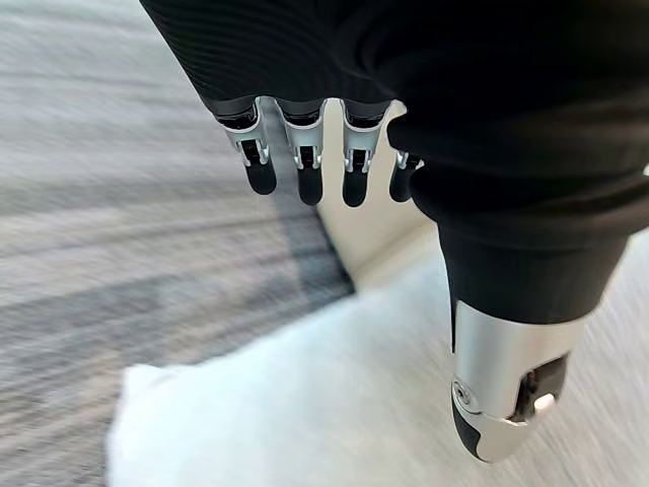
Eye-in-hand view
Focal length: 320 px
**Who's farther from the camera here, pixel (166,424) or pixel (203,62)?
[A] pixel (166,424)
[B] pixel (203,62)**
A

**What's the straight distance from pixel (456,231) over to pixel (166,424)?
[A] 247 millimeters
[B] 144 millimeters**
A

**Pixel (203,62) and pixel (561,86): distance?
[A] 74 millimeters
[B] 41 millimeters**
A

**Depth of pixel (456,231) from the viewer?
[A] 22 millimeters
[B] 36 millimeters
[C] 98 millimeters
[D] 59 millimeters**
D

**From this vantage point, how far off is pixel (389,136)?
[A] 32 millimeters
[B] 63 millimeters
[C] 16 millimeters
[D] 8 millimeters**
B

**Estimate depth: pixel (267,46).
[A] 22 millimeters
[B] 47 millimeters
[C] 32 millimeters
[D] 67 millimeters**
D

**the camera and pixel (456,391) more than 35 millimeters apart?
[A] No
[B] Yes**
B

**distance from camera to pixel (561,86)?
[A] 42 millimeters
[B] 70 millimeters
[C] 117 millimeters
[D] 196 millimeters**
A

